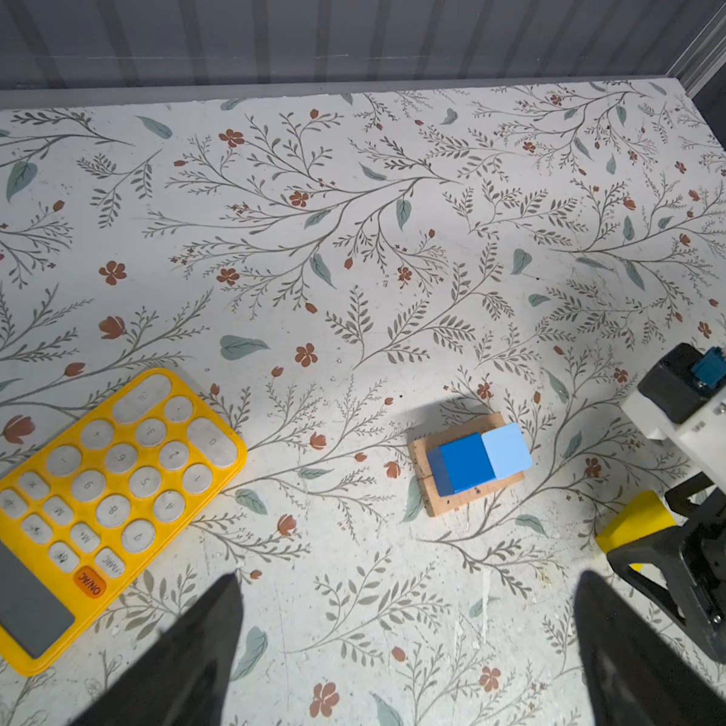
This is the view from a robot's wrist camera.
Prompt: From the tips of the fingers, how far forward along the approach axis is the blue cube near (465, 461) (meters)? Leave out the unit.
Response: 0.145

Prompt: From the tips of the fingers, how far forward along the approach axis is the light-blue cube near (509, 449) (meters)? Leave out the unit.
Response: 0.156

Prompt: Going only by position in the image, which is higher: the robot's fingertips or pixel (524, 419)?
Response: pixel (524, 419)

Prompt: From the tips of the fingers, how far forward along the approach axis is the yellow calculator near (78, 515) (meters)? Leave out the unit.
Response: 0.106

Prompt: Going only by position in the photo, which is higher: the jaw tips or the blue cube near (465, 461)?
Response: the blue cube near (465, 461)

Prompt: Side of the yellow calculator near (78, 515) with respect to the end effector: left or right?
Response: left

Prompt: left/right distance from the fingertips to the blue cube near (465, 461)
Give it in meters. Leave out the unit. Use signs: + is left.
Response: -0.039

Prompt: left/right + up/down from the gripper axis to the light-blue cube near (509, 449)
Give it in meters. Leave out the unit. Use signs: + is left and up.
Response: (-0.070, -0.082)

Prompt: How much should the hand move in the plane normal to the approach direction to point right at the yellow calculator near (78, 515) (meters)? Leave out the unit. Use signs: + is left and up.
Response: (0.179, -0.082)

